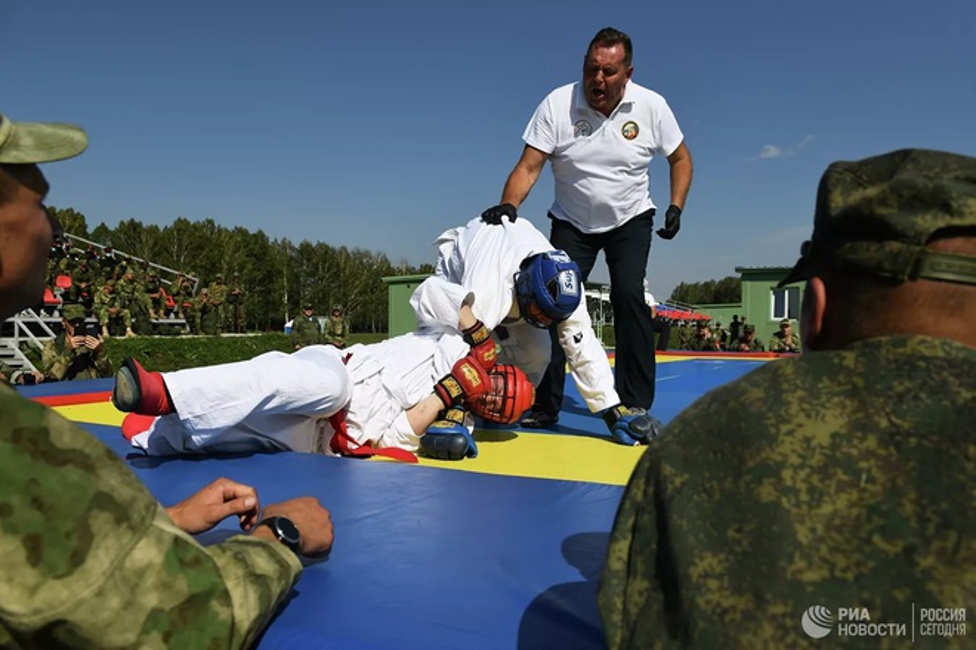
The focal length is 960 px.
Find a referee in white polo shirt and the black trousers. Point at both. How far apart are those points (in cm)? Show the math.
Referee in white polo shirt: pixel (604, 198), depth: about 424.3 cm
Black trousers: pixel (624, 306), depth: about 414.0 cm
Gap across the image: about 48.6 cm
Depth gap = 424.3 - 414.0 = 10.3 cm
Distance = sqrt(gap across the image^2 + depth gap^2) = sqrt(48.6^2 + 10.3^2) = 49.7 cm
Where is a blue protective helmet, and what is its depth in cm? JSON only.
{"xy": [547, 288], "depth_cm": 366.8}
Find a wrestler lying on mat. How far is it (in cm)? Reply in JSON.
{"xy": [331, 399], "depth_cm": 329.1}
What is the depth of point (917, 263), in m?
1.798
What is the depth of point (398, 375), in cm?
360.6
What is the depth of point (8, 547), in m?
1.777
